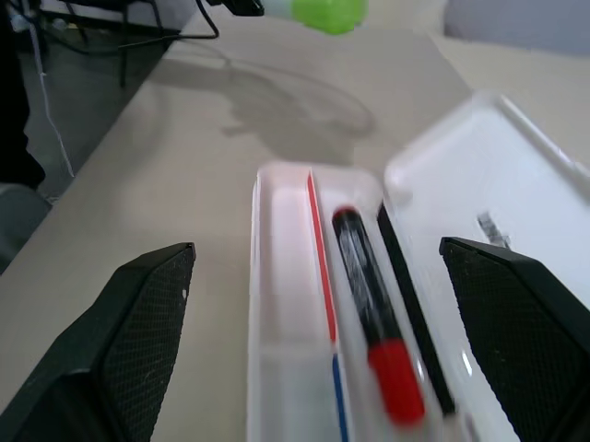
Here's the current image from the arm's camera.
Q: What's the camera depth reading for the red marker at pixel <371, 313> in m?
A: 0.184
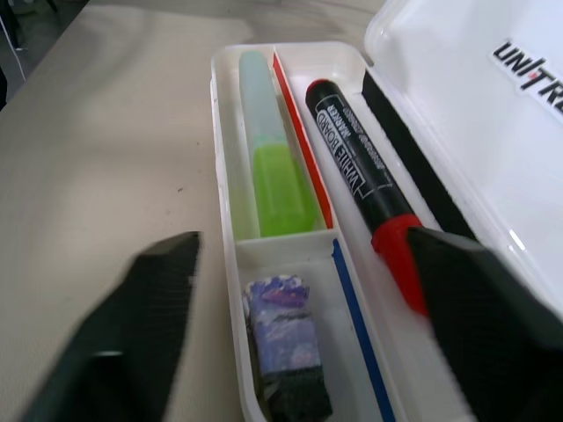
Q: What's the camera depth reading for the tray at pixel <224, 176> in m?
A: 0.147
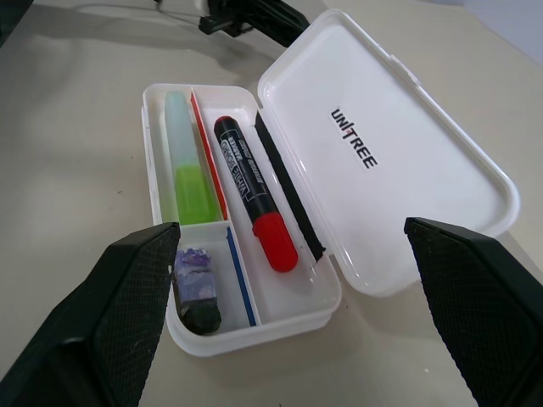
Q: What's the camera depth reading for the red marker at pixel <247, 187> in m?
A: 0.210
